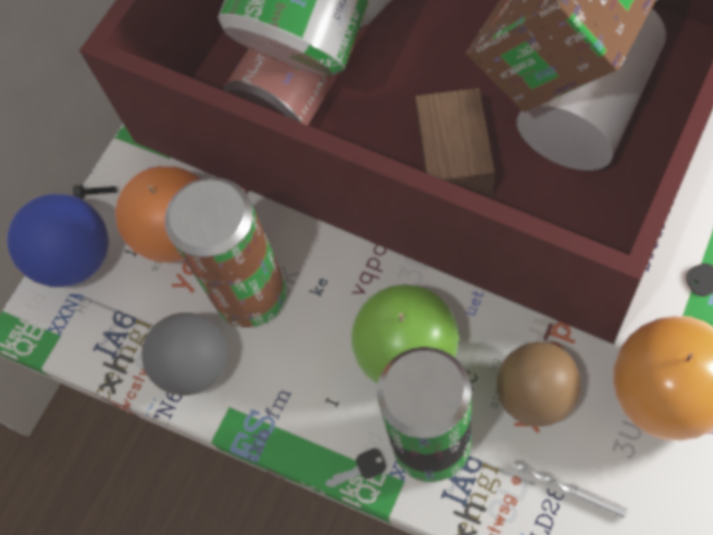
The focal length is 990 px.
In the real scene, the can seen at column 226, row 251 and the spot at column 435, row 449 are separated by 17.1 centimeters, point to point.
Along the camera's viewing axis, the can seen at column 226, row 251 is 60.4 centimeters out.
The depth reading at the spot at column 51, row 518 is 138.1 centimeters.
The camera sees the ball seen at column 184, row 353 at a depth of 66.1 centimeters.
